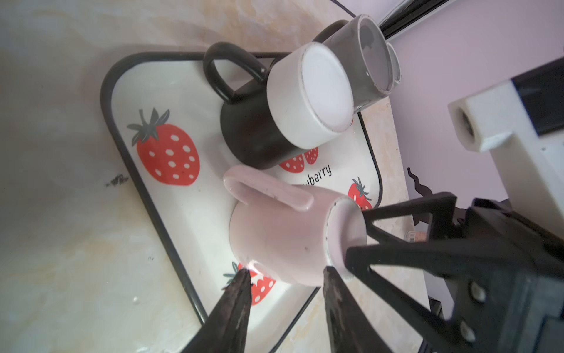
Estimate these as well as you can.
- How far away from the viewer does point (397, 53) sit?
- 56.6 cm
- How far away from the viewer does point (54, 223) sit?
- 12.1 cm
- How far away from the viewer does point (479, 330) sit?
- 9.4 cm
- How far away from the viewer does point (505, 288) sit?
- 8.4 cm
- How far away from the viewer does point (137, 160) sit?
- 13.9 cm
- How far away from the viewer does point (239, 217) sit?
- 17.8 cm
